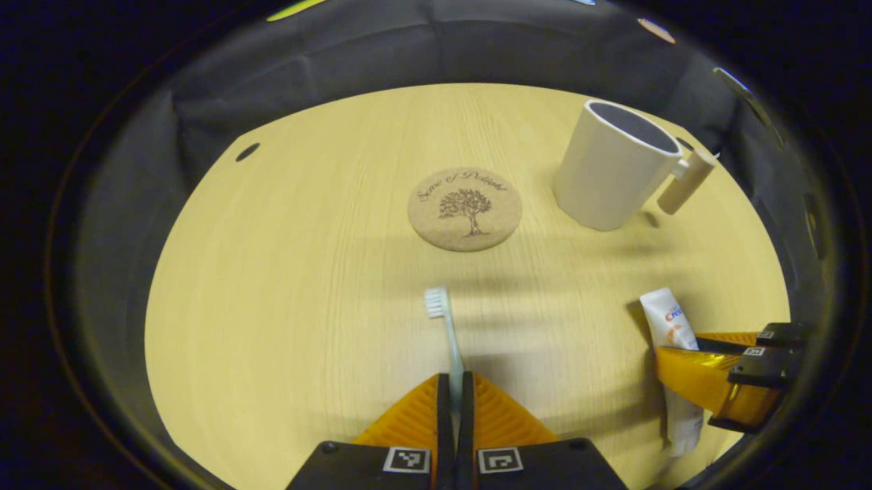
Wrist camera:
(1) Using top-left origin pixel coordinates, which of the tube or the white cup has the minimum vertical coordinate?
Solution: the white cup
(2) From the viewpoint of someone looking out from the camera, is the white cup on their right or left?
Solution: right
